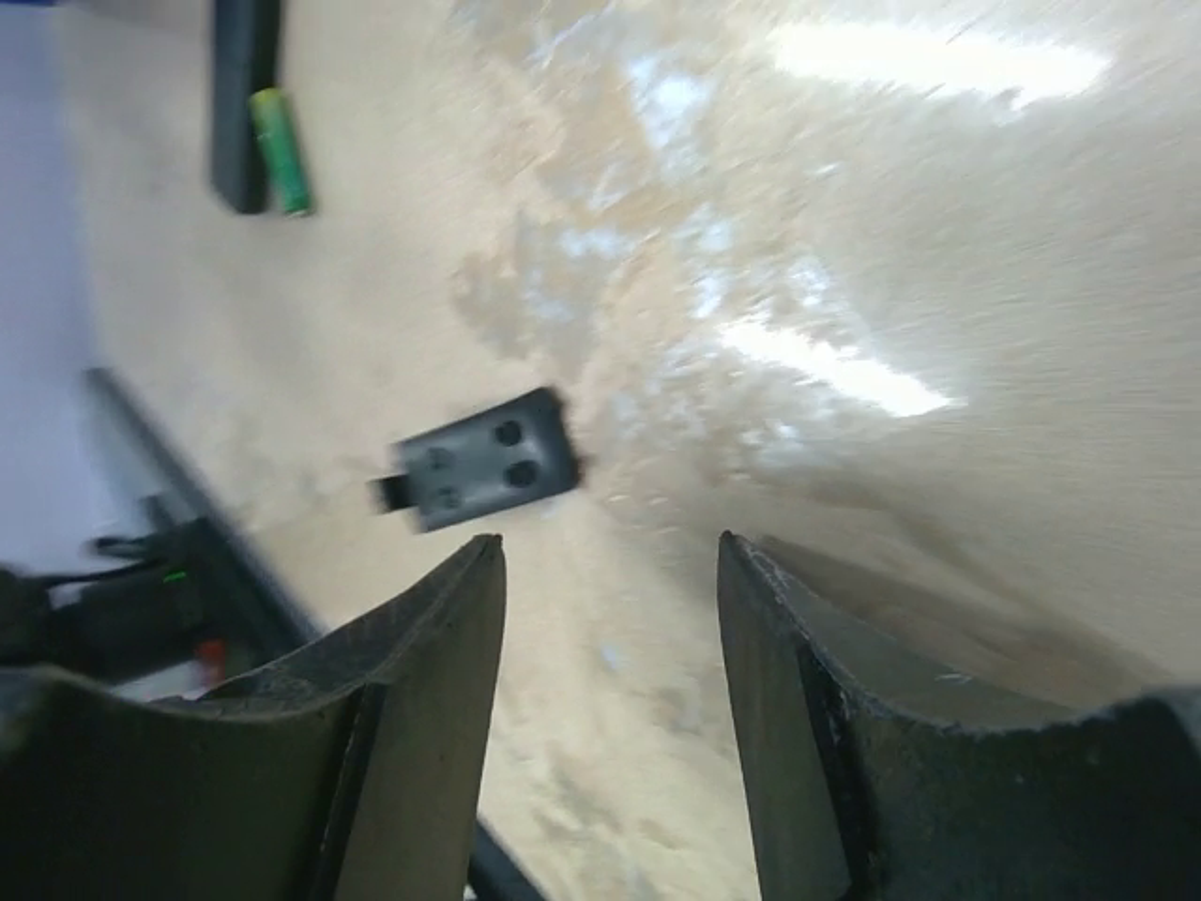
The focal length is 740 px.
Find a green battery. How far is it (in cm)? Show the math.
Position in the image: (269, 104)
Edges: (264, 91), (295, 215)
Apparent span = sqrt((295 - 264)^2 + (215 - 91)^2) = 128 px
Physical span ≈ 4.4 cm
Distance = focal length * physical span / apparent span = 740 * 4.4 / 128 = 25.4 cm
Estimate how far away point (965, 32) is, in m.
0.104
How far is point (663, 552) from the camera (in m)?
0.170
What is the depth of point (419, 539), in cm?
25.6
